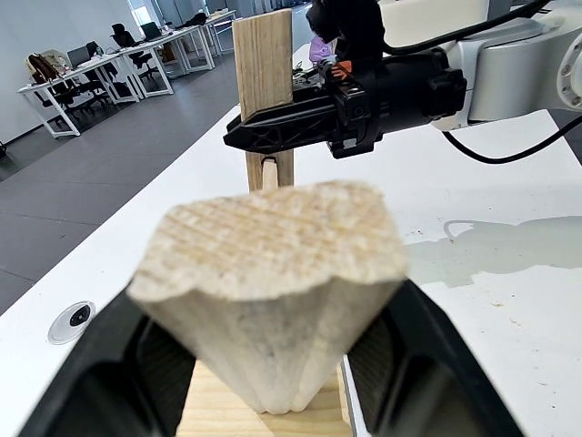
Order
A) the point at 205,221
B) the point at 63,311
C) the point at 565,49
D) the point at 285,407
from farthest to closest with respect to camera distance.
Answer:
the point at 63,311
the point at 565,49
the point at 285,407
the point at 205,221

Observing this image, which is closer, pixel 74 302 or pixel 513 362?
pixel 513 362

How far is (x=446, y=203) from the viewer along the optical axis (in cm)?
34.6

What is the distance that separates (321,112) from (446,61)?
9.3 centimetres

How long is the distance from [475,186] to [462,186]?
0.014 m

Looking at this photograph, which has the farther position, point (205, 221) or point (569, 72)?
point (569, 72)

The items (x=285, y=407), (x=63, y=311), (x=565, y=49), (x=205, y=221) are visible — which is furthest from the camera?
(x=63, y=311)

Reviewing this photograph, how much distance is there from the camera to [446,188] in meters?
0.368

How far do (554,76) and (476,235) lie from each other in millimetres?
157

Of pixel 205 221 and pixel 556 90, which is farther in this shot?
pixel 556 90

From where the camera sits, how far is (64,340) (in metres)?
0.296

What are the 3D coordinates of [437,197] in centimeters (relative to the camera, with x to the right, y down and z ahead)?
(19.0, -4.4, 35.6)

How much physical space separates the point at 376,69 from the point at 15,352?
1.466 feet

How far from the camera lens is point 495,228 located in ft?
0.987

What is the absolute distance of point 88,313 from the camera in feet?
1.047

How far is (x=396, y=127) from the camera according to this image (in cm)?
21.0

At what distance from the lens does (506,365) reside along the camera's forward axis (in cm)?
20.1

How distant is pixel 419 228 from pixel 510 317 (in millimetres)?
126

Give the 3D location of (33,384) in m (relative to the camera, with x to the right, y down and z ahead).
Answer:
(-0.250, 0.149, 0.262)

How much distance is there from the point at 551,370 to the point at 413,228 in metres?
0.173

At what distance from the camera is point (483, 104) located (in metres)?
0.203

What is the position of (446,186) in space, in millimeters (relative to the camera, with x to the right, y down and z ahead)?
(210, -61, 371)

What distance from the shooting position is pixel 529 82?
190 millimetres
